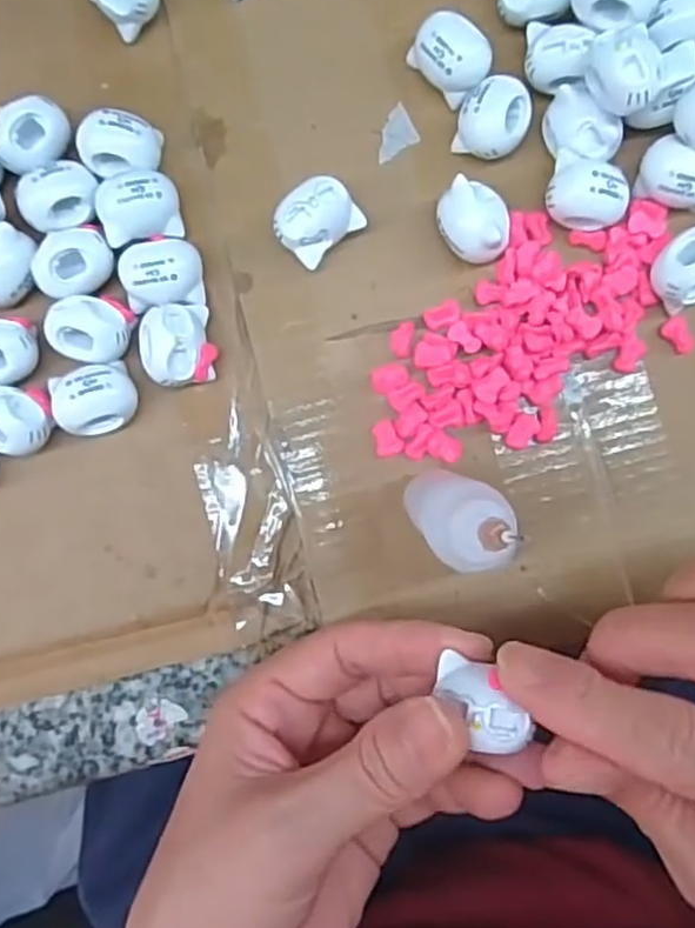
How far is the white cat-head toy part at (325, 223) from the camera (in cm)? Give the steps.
Edges: (282, 245), (348, 191)
Actual span ≈ 2.7 cm
Span in the image = √((348 − 282)² + (245 − 191)²) = 85 px
Focal length ≈ 770 px
Depth = focal length × actual span ÷ span in the image = 770 × 2.7 ÷ 85 = 24.5 cm
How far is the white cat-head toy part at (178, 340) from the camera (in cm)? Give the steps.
Edges: (176, 303), (176, 387)
Actual span ≈ 2.7 cm
Span in the image = 387 − 303 = 84 px
Depth = focal length × actual span ÷ span in the image = 770 × 2.7 ÷ 84 = 24.8 cm
